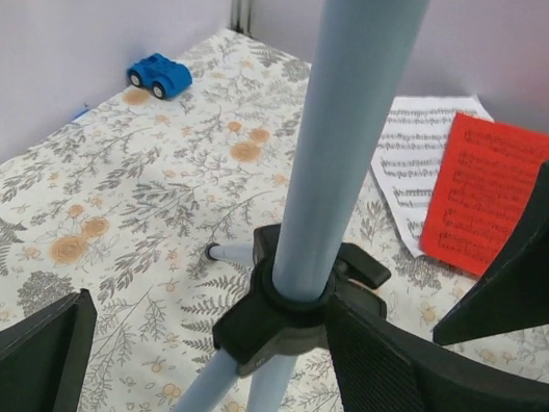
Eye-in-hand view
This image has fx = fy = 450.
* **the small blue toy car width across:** 0.056 m.
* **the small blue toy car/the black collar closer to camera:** The black collar.
